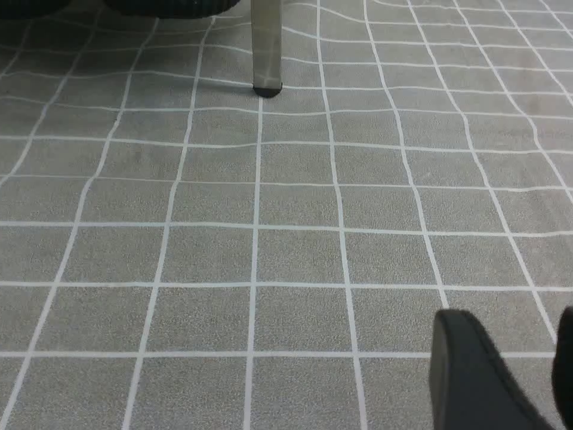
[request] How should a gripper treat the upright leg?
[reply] Steer around it; don't bump or pull it.
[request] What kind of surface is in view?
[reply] It is a grey surface with a grid of white lines, like a tiled floor or a sheet printed to look like one.
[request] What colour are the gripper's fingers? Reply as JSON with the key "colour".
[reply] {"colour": "black"}
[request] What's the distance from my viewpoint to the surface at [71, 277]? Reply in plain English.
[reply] 27.0 centimetres, roughly.
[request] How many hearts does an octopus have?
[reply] Three hearts
